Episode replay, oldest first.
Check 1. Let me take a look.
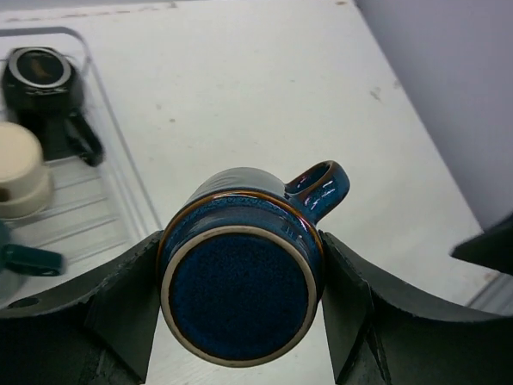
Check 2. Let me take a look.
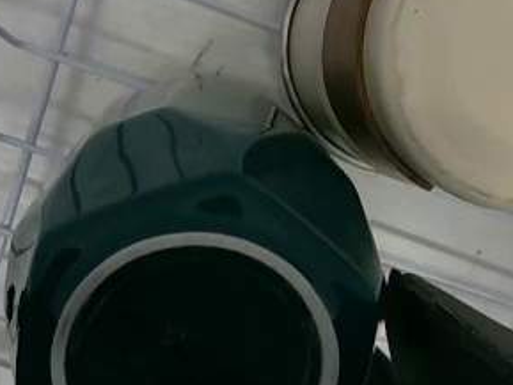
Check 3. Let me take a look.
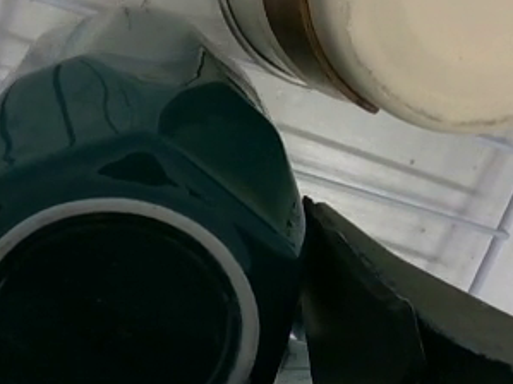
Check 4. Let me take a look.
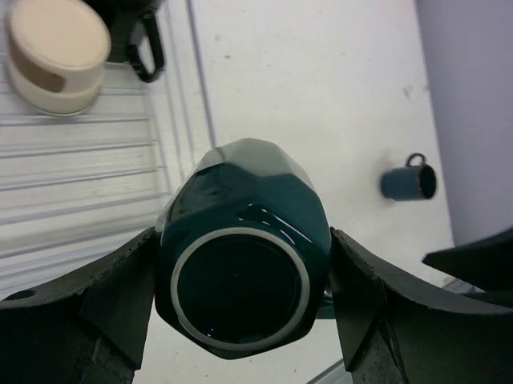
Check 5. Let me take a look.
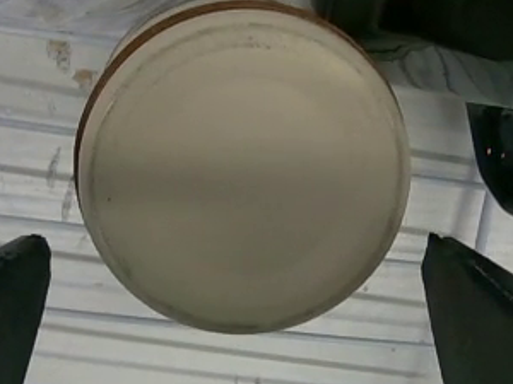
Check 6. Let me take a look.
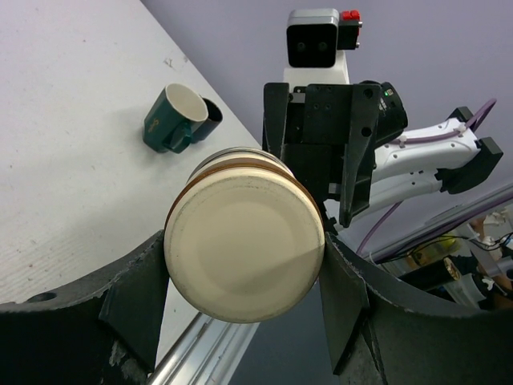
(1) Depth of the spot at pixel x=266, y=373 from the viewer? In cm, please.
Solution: The spot at pixel x=266, y=373 is at a depth of 48.4 cm.
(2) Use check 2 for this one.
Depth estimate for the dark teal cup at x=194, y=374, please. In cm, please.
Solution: The camera sees the dark teal cup at x=194, y=374 at a depth of 11.1 cm.
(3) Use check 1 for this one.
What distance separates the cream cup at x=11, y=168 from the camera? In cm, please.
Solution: The z-distance from the camera to the cream cup at x=11, y=168 is 30.1 cm.
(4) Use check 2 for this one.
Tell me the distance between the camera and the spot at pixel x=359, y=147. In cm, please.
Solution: The spot at pixel x=359, y=147 lies at roughly 16.5 cm from the camera.
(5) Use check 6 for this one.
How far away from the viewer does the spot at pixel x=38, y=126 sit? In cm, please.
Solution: The distance from the camera to the spot at pixel x=38, y=126 is 44.3 cm.
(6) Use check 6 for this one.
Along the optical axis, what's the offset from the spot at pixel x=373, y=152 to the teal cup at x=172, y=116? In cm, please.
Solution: The offset in depth of the teal cup at x=172, y=116 relative to the spot at pixel x=373, y=152 is 24.0 cm.
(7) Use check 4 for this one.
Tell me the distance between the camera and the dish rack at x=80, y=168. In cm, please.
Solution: The range from the camera to the dish rack at x=80, y=168 is 32.3 cm.
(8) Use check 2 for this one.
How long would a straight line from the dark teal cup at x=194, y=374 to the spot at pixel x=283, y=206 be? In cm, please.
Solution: From the dark teal cup at x=194, y=374 to the spot at pixel x=283, y=206 it is 3.1 cm.
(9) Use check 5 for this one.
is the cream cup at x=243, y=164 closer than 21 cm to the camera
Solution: yes
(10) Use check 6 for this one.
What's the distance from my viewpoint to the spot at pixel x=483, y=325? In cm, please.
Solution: Relative to the camera, the spot at pixel x=483, y=325 sits at a depth of 3.1 cm.
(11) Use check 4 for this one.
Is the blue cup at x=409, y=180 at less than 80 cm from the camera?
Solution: yes
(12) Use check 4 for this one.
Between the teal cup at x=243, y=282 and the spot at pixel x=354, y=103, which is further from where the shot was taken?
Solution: Ranking the spot at pixel x=354, y=103 and the teal cup at x=243, y=282 by depth, the farther comes out as the spot at pixel x=354, y=103.
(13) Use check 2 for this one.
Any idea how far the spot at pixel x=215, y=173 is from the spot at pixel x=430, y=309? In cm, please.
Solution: The straight-line distance between the spot at pixel x=215, y=173 and the spot at pixel x=430, y=309 is 4.5 cm.
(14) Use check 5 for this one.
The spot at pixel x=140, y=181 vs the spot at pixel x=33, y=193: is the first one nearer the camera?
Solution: yes
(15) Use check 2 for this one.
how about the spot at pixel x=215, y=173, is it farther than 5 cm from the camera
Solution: yes
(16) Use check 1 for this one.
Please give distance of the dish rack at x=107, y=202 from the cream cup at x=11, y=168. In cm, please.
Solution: Taking depth into account, the dish rack at x=107, y=202 and the cream cup at x=11, y=168 are 13.1 cm apart.
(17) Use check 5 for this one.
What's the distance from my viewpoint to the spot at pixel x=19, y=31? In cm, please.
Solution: The photo places the spot at pixel x=19, y=31 at a depth of 21.3 cm.
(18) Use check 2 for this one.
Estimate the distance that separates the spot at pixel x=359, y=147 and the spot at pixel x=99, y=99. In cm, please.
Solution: The direct distance between the spot at pixel x=359, y=147 and the spot at pixel x=99, y=99 works out to 10.5 cm.
